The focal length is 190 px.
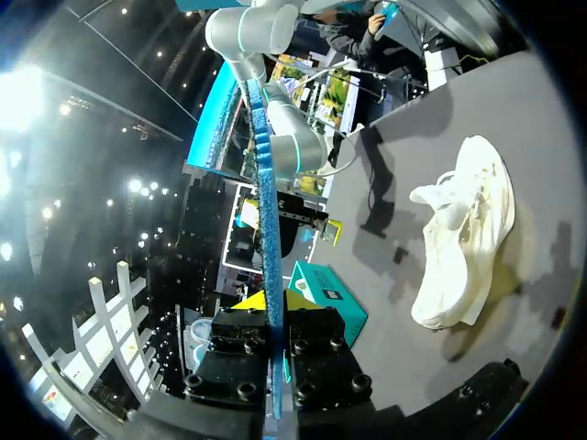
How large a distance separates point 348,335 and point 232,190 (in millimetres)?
5964

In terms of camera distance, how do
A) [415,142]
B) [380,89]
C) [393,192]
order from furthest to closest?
1. [380,89]
2. [393,192]
3. [415,142]

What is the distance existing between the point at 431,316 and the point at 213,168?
8.281 ft

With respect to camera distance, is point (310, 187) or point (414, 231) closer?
point (414, 231)

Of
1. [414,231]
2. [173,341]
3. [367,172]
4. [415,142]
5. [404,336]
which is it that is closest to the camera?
[404,336]

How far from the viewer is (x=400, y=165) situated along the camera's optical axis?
444 mm

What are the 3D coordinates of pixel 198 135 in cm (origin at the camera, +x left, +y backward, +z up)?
(115.8, -217.3, 109.9)

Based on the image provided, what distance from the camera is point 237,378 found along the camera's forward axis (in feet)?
0.165

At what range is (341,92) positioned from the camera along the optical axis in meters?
2.243

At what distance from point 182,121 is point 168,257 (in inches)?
174.44

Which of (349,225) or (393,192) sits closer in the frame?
(393,192)

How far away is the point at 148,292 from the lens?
4.899m

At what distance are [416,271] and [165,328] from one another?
8238mm

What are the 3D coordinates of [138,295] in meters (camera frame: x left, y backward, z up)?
(4.714, -4.469, -2.417)

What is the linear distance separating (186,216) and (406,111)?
6516mm

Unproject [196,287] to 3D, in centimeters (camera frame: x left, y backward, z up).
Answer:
(320.7, -604.1, -239.8)

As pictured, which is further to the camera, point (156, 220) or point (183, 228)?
point (183, 228)

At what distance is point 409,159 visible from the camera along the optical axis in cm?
40.6

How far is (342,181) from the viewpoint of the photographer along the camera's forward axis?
855 millimetres

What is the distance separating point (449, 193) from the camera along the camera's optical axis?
0.159 m

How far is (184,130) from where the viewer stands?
462.6 centimetres

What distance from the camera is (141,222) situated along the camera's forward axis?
4.293 metres

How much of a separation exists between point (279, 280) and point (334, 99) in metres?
2.860
